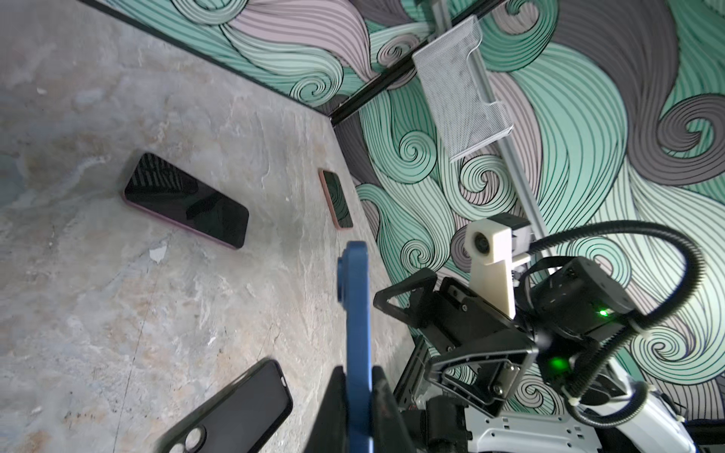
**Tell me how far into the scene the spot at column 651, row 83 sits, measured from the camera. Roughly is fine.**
0.53 metres

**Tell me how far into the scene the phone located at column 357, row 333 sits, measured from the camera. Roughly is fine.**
0.08 metres

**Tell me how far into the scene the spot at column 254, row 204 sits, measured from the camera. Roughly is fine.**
0.43 metres

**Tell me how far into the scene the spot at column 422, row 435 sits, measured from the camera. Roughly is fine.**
0.48 metres

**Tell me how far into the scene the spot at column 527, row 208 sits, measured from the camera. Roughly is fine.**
0.63 metres

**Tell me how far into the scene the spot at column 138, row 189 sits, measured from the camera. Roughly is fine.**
0.28 metres

